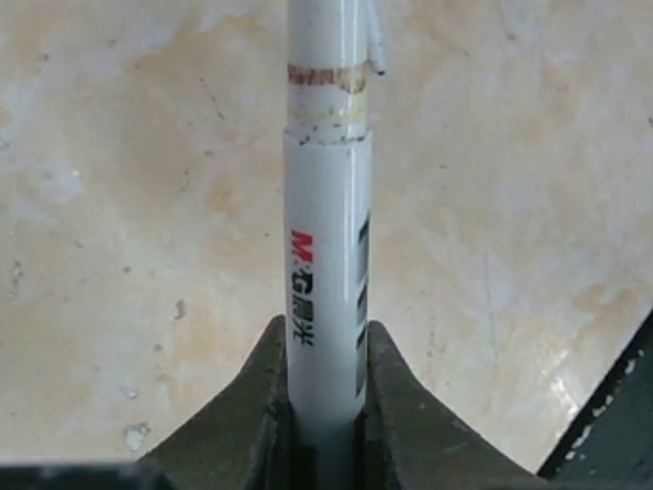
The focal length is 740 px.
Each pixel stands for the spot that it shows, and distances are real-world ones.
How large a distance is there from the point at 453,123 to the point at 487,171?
1.13 inches

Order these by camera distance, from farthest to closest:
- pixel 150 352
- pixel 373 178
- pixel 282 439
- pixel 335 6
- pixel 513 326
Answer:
pixel 513 326, pixel 373 178, pixel 150 352, pixel 282 439, pixel 335 6

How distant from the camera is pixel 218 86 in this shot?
0.828ft

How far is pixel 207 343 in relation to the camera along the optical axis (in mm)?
254

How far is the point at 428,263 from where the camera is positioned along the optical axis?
312 millimetres

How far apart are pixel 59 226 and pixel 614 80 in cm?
28.9

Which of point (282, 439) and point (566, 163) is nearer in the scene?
point (282, 439)

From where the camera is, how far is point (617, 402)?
390 millimetres

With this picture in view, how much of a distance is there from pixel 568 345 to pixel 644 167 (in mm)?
111

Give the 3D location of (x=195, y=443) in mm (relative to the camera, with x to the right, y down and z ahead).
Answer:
(-15, 23, 86)

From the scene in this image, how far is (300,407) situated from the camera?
0.305 ft

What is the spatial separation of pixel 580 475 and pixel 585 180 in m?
0.149

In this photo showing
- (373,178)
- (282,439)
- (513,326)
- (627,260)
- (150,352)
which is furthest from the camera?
(627,260)

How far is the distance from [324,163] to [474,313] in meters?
0.261

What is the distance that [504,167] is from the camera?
0.336m

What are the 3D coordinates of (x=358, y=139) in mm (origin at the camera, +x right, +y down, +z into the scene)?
(3, -11, 79)

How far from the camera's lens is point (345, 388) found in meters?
0.091

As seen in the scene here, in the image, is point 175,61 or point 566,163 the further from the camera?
point 566,163

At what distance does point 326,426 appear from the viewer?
0.303 feet

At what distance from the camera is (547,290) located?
358 mm

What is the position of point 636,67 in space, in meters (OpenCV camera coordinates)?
(0.165, -0.095, 0.392)

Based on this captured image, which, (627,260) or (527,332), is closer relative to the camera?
(527,332)

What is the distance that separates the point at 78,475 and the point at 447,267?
0.291 m
